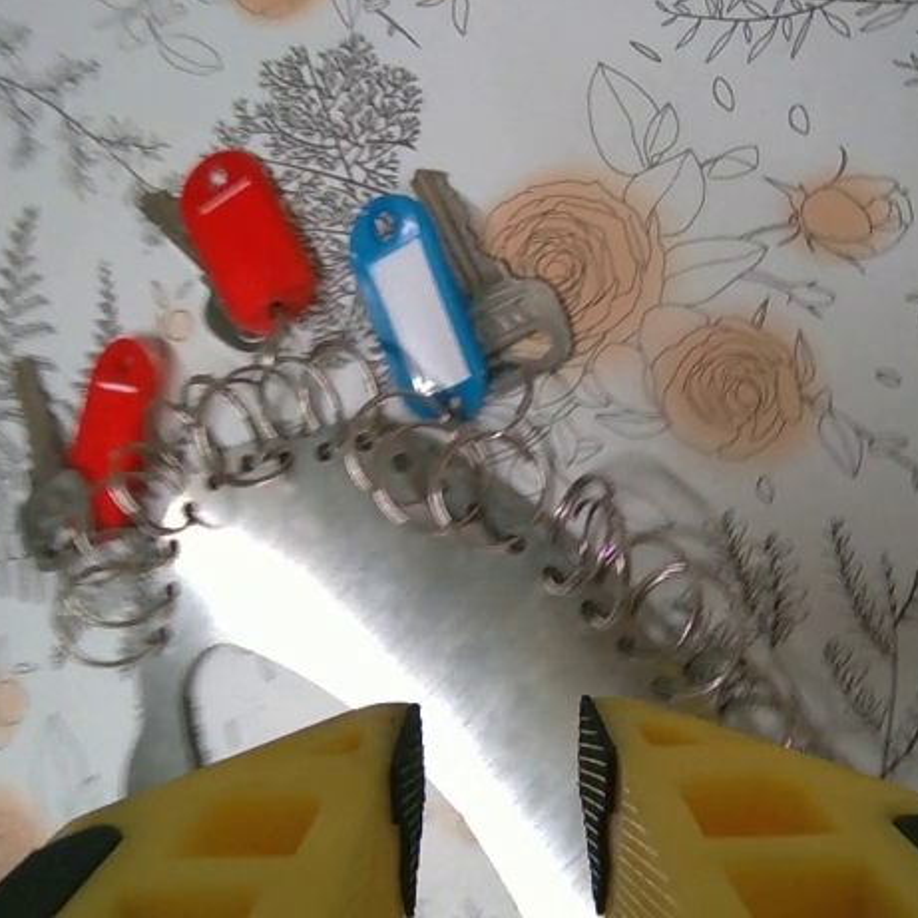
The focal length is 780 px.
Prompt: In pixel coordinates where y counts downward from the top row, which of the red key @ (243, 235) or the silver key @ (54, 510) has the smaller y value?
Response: The red key.

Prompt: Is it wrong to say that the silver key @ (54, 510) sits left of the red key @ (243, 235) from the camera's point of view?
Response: No.

